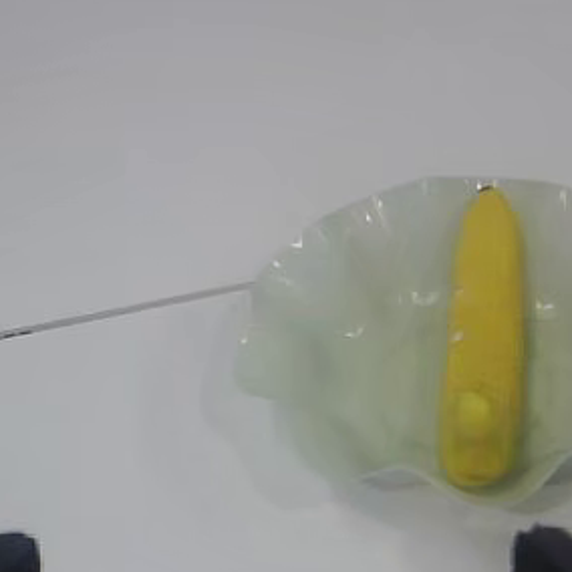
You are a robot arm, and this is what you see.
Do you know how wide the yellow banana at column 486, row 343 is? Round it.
~4 cm
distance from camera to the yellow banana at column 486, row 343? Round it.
~48 cm
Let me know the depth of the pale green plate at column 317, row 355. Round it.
~52 cm
